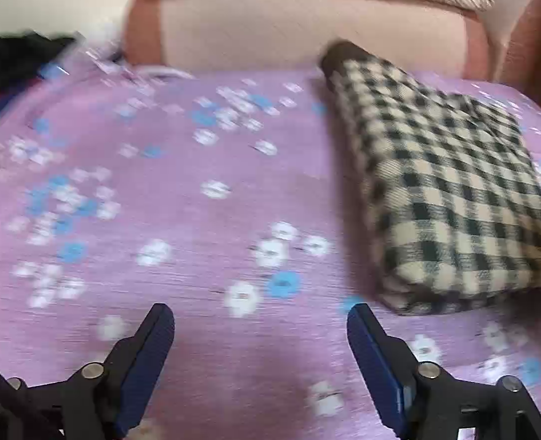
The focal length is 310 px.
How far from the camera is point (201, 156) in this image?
315 millimetres

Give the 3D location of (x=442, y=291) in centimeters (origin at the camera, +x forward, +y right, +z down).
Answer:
(15.8, 10.2, 4.2)

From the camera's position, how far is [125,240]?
0.783 ft

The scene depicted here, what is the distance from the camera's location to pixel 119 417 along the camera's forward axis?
0.189 ft

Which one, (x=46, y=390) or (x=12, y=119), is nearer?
(x=46, y=390)

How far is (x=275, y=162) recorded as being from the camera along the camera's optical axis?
307 millimetres

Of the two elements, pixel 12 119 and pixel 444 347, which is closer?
pixel 444 347

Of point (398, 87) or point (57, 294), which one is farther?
point (398, 87)

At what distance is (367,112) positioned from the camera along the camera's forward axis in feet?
0.869

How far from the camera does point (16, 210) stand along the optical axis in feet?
0.868

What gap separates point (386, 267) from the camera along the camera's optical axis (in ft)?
0.563

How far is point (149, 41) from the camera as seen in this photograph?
0.479 m

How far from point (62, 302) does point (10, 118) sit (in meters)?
0.423

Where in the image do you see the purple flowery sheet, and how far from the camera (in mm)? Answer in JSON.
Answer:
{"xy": [164, 244], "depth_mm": 236}

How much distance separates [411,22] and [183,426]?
27.08 inches

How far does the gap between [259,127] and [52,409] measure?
342mm

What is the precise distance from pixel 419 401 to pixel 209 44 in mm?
581

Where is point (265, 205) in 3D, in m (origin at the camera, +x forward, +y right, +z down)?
(0.265, -0.005, -0.012)
